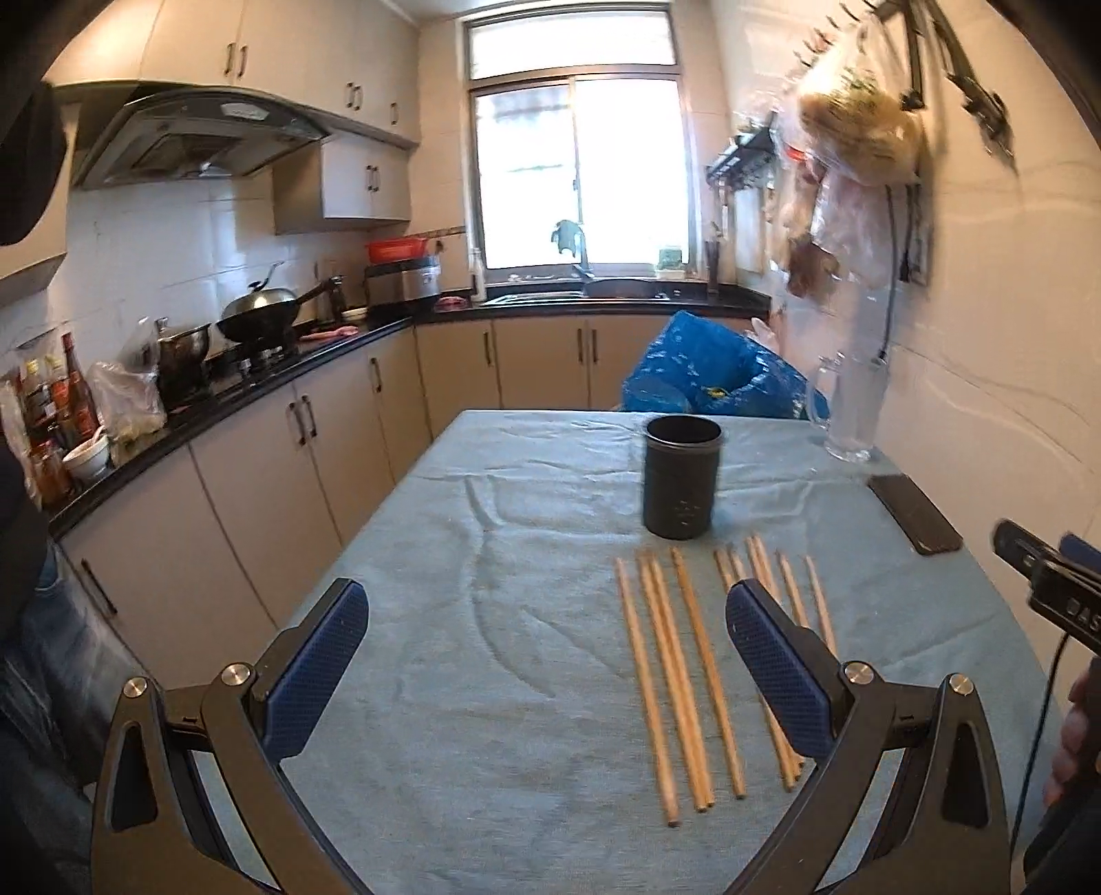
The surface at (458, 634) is 0.0 inches above the table.
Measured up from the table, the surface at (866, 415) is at 2.8 inches.
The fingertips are 6.5 inches off the table.
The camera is 10.0 inches above the table.
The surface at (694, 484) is 2.4 inches above the table.
